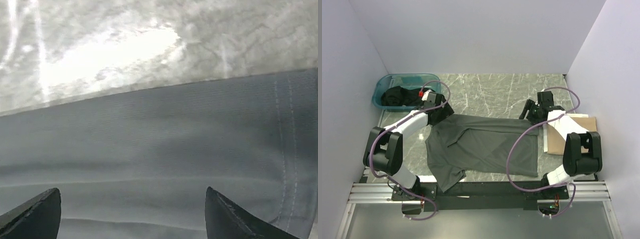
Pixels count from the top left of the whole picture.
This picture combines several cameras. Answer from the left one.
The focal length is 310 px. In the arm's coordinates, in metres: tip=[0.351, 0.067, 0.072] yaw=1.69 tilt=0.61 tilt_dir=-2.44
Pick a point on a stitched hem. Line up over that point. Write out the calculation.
Stitched hem: at (291, 151)
Going straight down, the gripper lands at: (170, 153)
Gap right in the picture ≈ 0.071 m
Gap up in the picture ≈ 0.010 m
Picture right, in the arm's axes = (cos(yaw), sin(yaw)) = (cos(1.69), sin(1.69)) = (-0.119, 0.993)
Picture up, in the arm's axes = (-sin(yaw), cos(yaw)) = (-0.993, -0.119)
Move = gap right × picture right + gap up × picture up = 0.071 × (-0.119, 0.993) + 0.010 × (-0.993, -0.119) = (-0.018, 0.069) m
Goal = tip + move = (0.351, 0.067) + (-0.018, 0.069) = (0.333, 0.136) m
Distance to move = √((-0.018)² + 0.069²) = 0.071 m
Lined up before the move (within 0.02 m)? 0.071 ≥ 0.02, so no
